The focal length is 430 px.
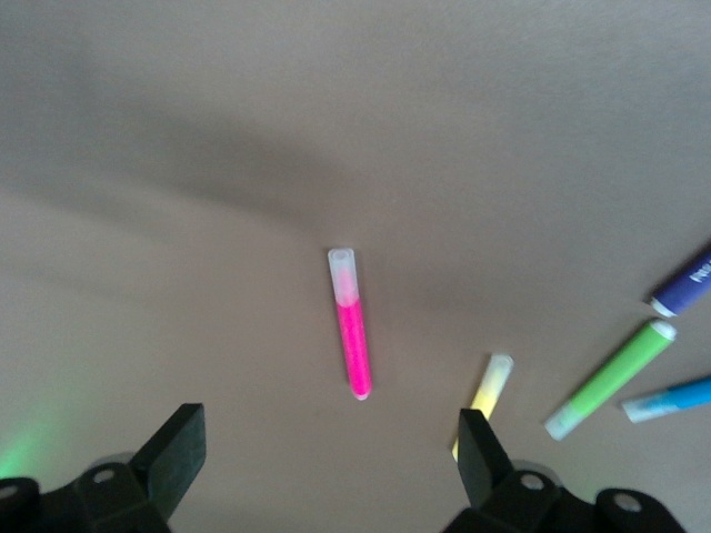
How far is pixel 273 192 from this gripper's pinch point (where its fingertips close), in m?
0.13

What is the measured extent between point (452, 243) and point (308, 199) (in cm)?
8.8

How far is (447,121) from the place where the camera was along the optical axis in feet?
0.70

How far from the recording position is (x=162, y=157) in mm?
227

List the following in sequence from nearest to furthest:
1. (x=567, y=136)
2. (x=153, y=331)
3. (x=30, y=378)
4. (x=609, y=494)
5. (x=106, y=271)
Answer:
(x=609, y=494) < (x=567, y=136) < (x=106, y=271) < (x=153, y=331) < (x=30, y=378)

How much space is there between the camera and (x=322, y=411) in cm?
35.6

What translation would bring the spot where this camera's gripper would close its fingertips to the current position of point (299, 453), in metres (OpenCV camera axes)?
(-0.044, 0.105, 0.230)

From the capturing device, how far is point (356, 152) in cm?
22.4

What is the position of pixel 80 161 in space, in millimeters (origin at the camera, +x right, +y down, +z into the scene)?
(-150, -59, 230)

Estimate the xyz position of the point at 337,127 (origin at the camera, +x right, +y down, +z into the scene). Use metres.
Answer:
(-0.011, -0.072, 0.216)

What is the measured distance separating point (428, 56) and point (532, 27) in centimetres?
4.6

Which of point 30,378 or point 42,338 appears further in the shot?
point 30,378

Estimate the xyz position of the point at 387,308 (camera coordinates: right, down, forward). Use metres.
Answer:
(0.019, 0.024, 0.287)

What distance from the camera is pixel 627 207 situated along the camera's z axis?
23.7 cm

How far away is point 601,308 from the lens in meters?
0.28

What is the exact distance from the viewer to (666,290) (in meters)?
0.27

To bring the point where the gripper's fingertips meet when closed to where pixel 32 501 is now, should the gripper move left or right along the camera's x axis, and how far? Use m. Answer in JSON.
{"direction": "left", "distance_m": 0.066}

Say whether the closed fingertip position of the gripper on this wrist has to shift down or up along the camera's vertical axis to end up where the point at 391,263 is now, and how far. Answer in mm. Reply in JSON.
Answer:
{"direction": "up", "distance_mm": 67}

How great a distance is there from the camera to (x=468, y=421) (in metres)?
0.14

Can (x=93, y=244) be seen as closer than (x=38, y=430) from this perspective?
Yes

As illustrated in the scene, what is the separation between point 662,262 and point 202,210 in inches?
10.86

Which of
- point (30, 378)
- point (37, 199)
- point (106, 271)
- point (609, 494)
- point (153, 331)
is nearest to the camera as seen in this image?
point (609, 494)

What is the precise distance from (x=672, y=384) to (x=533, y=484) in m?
0.29

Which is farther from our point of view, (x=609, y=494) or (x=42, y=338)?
(x=42, y=338)

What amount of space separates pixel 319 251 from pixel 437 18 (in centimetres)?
13.6

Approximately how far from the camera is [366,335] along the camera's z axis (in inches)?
11.90

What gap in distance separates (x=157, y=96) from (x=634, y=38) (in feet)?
0.73
